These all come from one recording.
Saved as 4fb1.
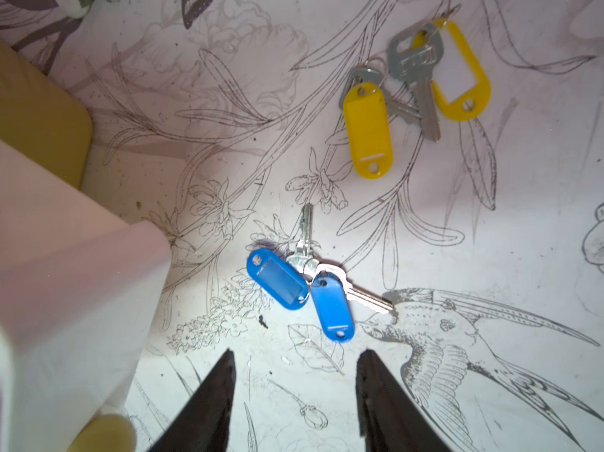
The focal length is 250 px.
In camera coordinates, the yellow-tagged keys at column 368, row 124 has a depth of 0.141 metres.
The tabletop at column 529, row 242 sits 0.137 metres from the camera.
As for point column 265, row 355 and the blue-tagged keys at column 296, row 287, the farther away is point column 265, row 355.
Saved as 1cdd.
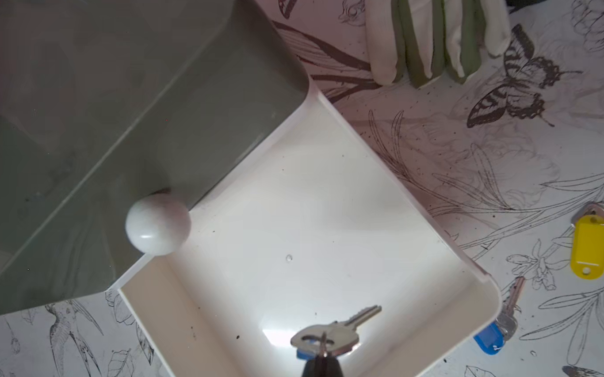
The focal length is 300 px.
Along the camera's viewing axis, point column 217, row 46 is 0.107 metres out.
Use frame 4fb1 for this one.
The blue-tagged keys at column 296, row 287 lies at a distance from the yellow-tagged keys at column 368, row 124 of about 0.105 metres.
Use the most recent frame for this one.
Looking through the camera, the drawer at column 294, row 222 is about 0.236 metres away.
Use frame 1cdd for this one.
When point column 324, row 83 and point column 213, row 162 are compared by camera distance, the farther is point column 324, row 83.
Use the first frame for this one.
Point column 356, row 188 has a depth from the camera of 0.154 metres.
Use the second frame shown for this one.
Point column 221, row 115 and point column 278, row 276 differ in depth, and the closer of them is point column 221, row 115.
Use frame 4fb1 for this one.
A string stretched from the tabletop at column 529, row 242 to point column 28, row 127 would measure 0.303 metres.
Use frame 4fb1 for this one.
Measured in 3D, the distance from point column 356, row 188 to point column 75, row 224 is 0.135 metres.
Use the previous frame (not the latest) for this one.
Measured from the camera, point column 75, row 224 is 0.098 metres away.
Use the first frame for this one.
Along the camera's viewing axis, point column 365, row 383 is 0.090 metres out.
